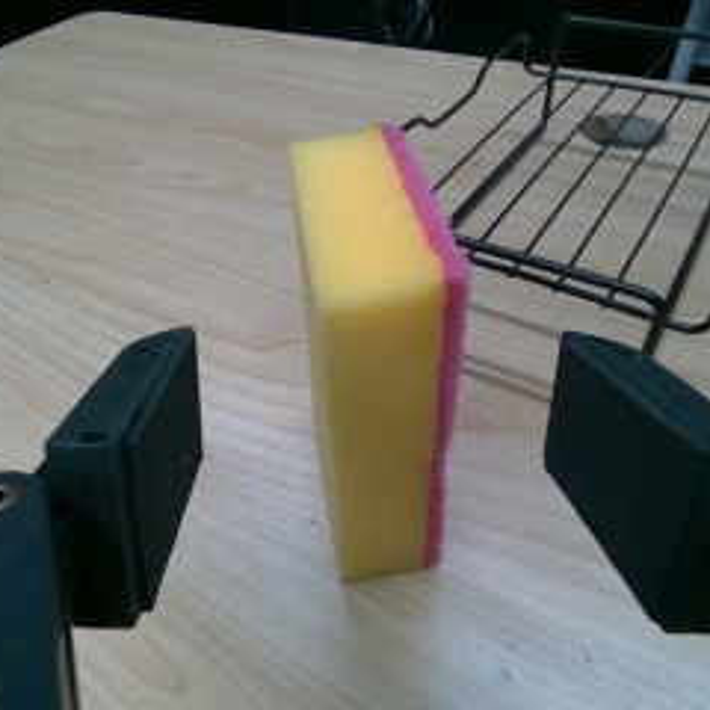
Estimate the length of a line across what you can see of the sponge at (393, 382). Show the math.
True size ~ 12.3 cm
Edges: (372, 129), (410, 568)
Size in the image = sqrt((410 - 372)**2 + (568 - 129)**2) = 441 px
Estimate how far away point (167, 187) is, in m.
0.380
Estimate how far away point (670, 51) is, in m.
1.575
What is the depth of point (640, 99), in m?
0.411
